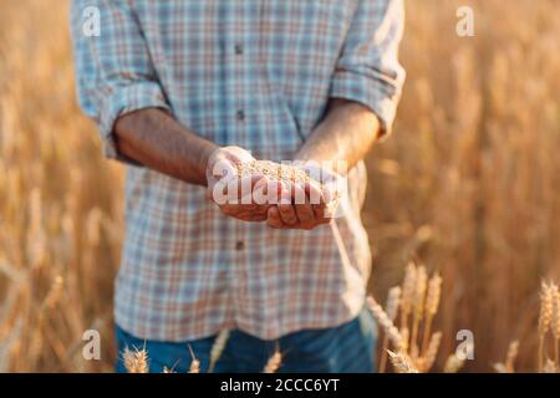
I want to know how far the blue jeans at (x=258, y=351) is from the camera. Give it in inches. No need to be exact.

74 in

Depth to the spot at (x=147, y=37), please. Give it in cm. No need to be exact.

182 cm

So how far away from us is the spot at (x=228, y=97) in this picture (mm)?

1835 mm

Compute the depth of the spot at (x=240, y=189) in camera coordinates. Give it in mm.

1525 mm

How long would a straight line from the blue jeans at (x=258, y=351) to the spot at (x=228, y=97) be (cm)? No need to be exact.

37 cm

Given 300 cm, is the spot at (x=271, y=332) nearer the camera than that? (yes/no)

Yes

